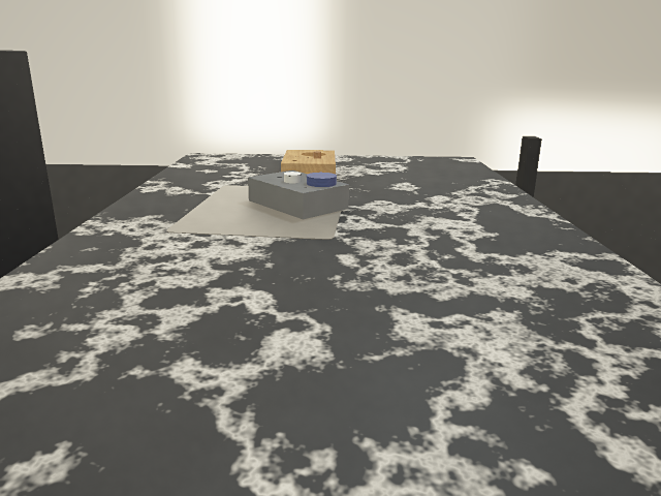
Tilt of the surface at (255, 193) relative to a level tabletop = 90°
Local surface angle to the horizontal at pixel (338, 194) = 90°
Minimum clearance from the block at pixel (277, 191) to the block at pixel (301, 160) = 5 inches
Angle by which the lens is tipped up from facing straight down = 70°
